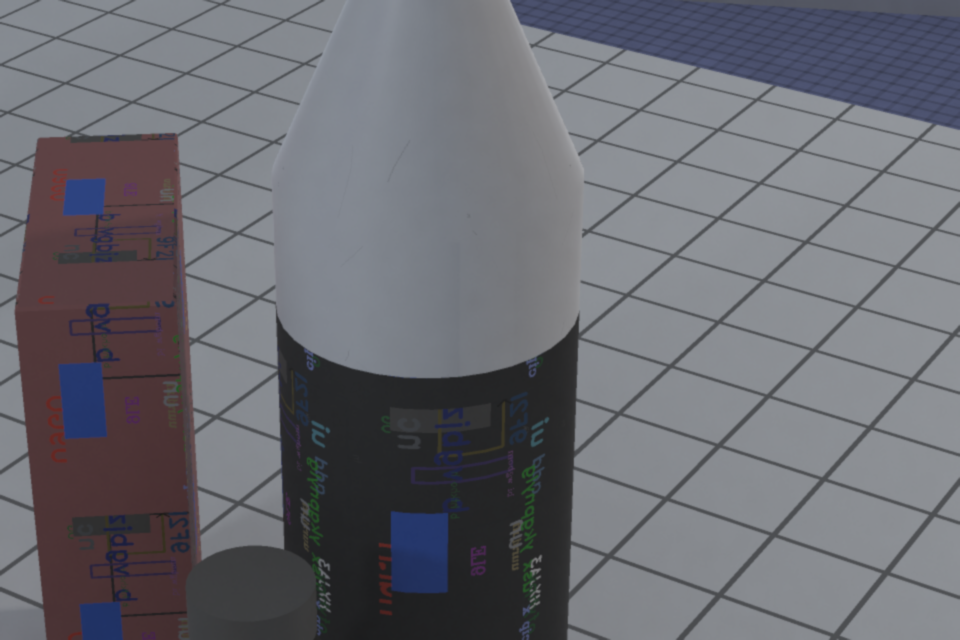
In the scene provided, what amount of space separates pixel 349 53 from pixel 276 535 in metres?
0.26

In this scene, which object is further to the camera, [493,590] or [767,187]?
[767,187]

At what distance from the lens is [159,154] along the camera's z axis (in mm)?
635

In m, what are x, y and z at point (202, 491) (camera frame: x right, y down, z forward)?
(-0.093, 0.057, 0.779)

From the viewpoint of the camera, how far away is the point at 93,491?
0.59 meters

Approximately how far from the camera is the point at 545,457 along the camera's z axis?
1.898ft

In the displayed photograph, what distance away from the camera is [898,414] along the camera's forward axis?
828 millimetres

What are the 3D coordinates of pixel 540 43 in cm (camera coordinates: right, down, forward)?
(2.9, -13.3, 112.3)

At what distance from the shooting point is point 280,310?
572mm

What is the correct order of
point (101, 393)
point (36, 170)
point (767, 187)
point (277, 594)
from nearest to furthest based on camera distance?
point (277, 594) → point (101, 393) → point (36, 170) → point (767, 187)

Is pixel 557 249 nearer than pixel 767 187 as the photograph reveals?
Yes

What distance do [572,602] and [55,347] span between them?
0.22 metres

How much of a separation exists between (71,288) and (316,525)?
8.5 cm

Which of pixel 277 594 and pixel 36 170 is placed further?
pixel 36 170

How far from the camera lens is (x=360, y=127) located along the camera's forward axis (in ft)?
1.75

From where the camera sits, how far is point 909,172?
1002 mm

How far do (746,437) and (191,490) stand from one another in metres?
0.25

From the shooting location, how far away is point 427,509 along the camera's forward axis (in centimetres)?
56.9

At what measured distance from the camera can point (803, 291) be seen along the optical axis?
2.975ft

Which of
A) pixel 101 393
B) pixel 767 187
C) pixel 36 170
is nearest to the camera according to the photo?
pixel 101 393

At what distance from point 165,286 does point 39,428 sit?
48mm

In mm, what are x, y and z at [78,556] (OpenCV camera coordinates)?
(-102, 60, 595)

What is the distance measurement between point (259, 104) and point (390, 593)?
0.51 meters
